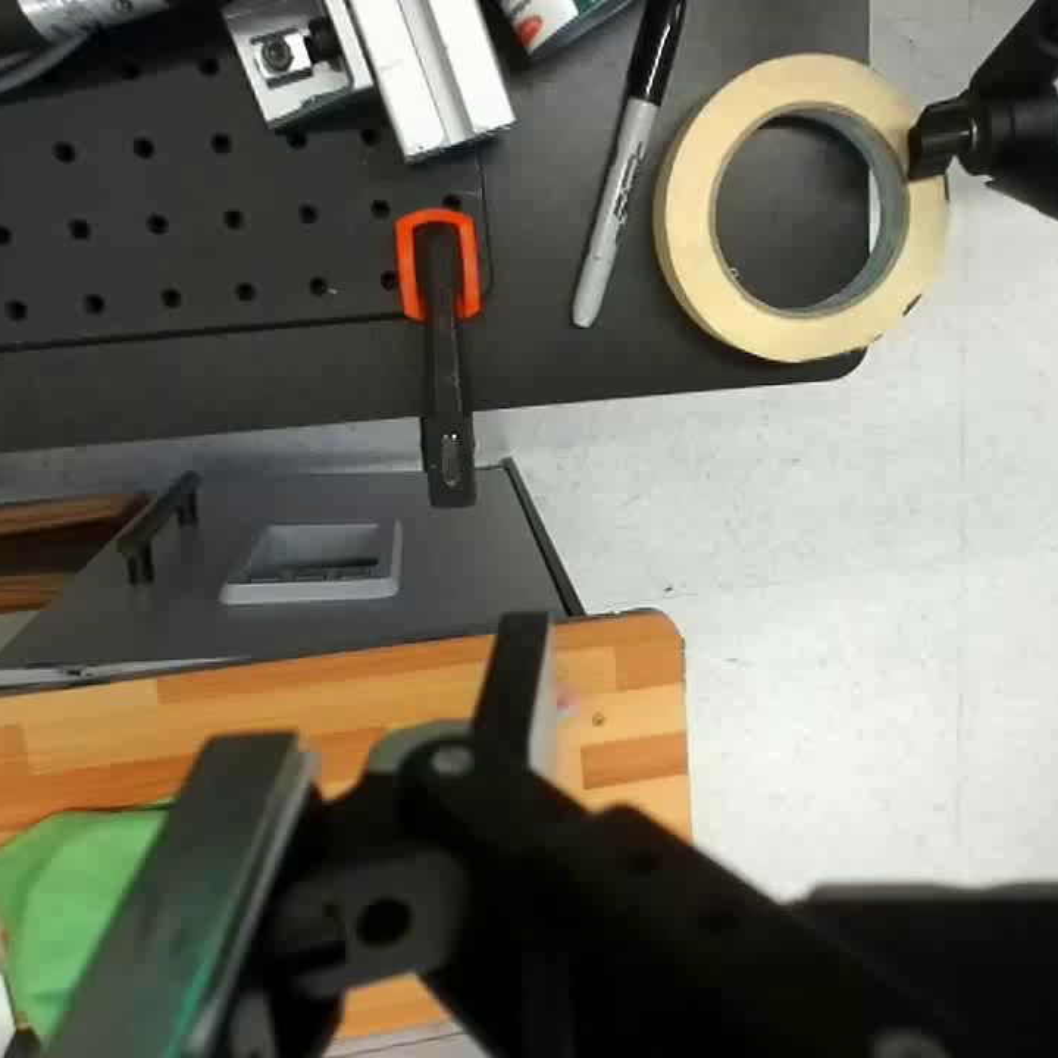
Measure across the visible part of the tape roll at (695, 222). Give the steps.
Real size ~ 16.2 cm
Opposite edges: (653, 208), (947, 208)
Apparent size = 947 - 653 = 294 px
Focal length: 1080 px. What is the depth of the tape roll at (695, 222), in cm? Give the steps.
Distance = focal length * real size / apparent size = 1080 * 16.2 / 294 = 59.5 cm
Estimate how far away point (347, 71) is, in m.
0.49
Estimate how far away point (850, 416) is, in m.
1.20
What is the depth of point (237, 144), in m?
0.51
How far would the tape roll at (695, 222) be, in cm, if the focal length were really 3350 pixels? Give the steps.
Distance = focal length * real size / apparent size = 3350 * 16.2 / 294 = 184.6 cm
